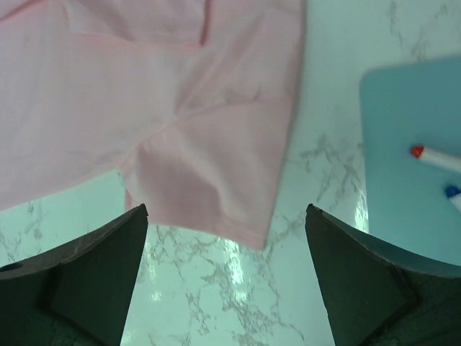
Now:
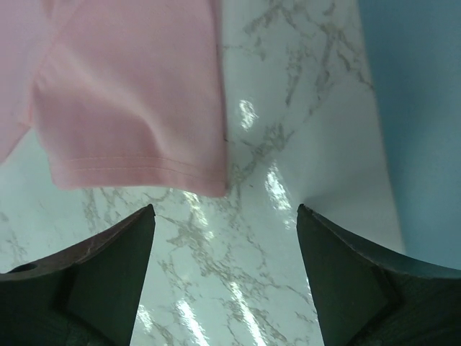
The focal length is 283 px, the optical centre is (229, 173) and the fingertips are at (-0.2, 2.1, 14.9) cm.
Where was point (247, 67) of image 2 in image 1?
[297, 174]
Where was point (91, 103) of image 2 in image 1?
[181, 168]
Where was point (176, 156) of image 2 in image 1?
[232, 215]
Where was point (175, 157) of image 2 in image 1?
[231, 217]
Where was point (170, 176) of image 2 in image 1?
[223, 228]
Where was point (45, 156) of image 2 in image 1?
[122, 192]
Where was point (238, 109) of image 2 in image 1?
[285, 196]
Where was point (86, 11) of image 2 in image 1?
[203, 115]
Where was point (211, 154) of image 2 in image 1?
[259, 220]
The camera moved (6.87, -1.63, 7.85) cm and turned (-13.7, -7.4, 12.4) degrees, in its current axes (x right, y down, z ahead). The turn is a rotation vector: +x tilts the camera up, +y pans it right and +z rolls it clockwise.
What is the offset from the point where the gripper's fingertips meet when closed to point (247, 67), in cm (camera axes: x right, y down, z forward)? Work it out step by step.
Match in image 1: (297, 174)
Lens distortion: small
With the camera's turn undone = (297, 174) rotated by (13.7, 7.4, -12.4) degrees = (331, 84)
Disparity in x = 331 − 247 = 84 px
Pixels from centre = 331 − 229 = 102 px
Depth = (focal length × move right − pixels from centre × move ahead) / disparity = (283 × 6.87 − 102 × 7.85) / 84 = (1944.21 − 800.7) / 84 = 1143.51 / 84 = 13.6 cm
Right of the camera = (x − centre x) × depth / focal length = (247 − 229) × 13.6 / 283 = 0.9 cm
Down from the camera = (y − centre y) × depth / focal length = (67 − 173) × 13.6 / 283 = -5.1 cm
From the fingertips = (right, down, depth) − fingertips = (0.9, -5.1, 13.6) − (-0.2, 2.1, 14.9) = (1.1, -7.2, -1.3) cm
Between the fingers? no
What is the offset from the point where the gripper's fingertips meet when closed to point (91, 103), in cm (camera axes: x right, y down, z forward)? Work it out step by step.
Match in image 1: (181, 168)
Lens distortion: small
With the camera's turn undone = (181, 168) rotated by (13.7, 7.4, -12.4) degrees = (210, 106)
Disparity in x = 210 − 91 = 119 px
Pixels from centre = 210 − 229 = -19 px
Depth = (focal length × move right − pixels from centre × move ahead) / disparity = (283 × 6.87 − (-19) × 7.85) / 119 = (1944.21 − (-149.15)) / 119 = 2093.36 / 119 = 17.6 cm
Right of the camera = (x − centre x) × depth / focal length = (91 − 229) × 17.6 / 283 = -8.6 cm
Down from the camera = (y − centre y) × depth / focal length = (103 − 173) × 17.6 / 283 = -4.4 cm
From the fingertips = (right, down, depth) − fingertips = (-8.6, -4.4, 17.6) − (-0.2, 2.1, 14.9) = (-8.4, -6.5, 2.7) cm
Between the fingers? no
